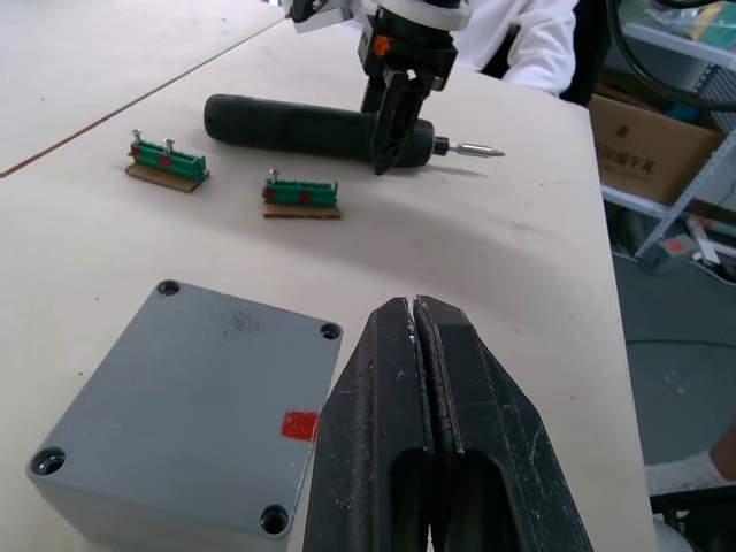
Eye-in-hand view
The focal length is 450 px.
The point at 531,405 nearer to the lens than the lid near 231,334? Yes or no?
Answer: Yes.
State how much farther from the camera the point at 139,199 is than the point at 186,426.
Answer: About 0.144m.
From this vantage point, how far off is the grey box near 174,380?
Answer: The camera is 0.142m from the grey box near 174,380.
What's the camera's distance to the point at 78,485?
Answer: The depth is 0.116m.
